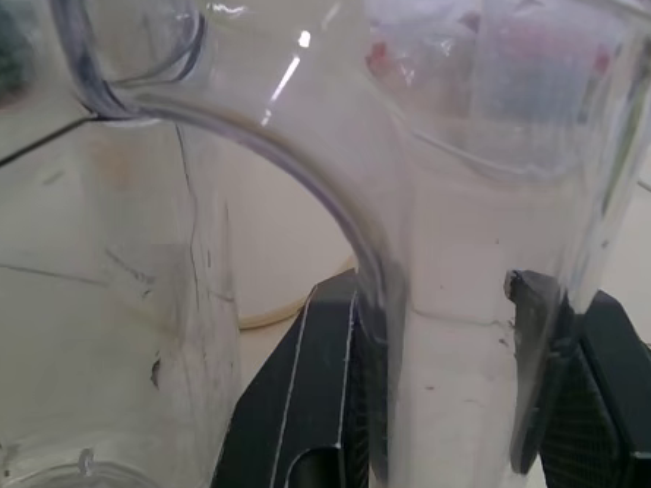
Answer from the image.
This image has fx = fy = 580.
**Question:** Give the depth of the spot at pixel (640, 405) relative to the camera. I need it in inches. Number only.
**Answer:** 2.4

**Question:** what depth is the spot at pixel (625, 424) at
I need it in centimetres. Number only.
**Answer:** 5.9

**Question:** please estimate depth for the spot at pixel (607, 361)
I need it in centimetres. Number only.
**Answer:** 6.5

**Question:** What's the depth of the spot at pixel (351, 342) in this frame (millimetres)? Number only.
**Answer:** 69

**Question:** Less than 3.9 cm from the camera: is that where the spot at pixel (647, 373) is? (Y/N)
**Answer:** N

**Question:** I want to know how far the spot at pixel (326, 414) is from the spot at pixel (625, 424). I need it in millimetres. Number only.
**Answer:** 31

